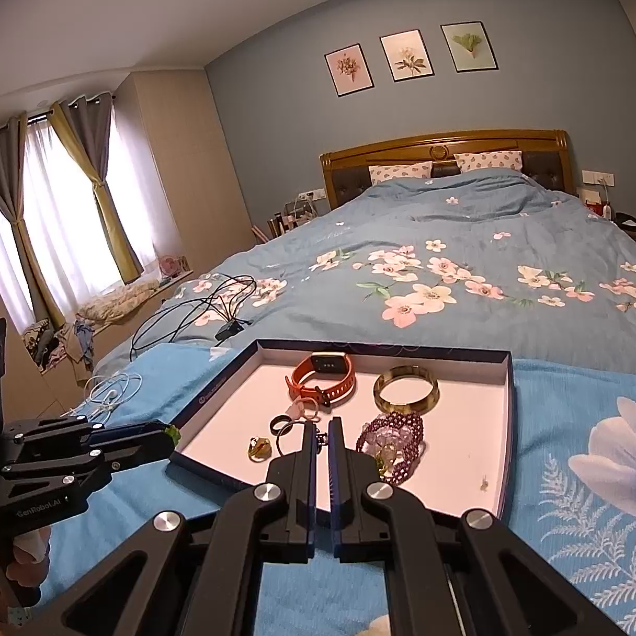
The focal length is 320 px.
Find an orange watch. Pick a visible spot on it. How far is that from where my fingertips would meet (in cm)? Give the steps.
Where the fingertips would meet: pixel (322, 439), depth: about 12.9 cm
Orange watch: pixel (318, 363), depth: about 35.3 cm
Ahead = object depth - fingertip depth = 35.3 - 12.9 = 22.4 cm
Right of the fingertips: about -0.2 cm
Down from the fingertips: about -2.3 cm
Straight-line distance = sqrt(ahead^2 + right^2 + down^2) = sqrt(22.4^2 + (-0.2)^2 + (-2.3)^2) = 22.5 cm
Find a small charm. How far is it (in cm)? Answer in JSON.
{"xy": [260, 445], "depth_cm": 27.4}
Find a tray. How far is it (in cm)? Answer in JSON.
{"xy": [461, 472], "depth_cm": 21.0}
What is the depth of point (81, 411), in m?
0.418
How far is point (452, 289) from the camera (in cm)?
58.6
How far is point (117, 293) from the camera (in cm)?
202.7
